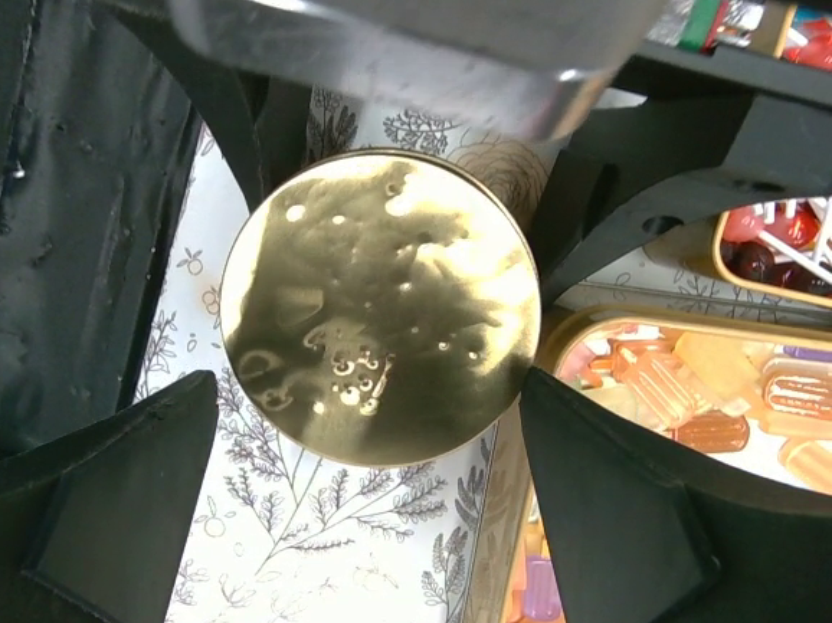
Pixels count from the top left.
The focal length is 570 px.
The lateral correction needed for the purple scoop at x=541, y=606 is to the right.
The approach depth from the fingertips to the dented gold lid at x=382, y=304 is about 0.009m.
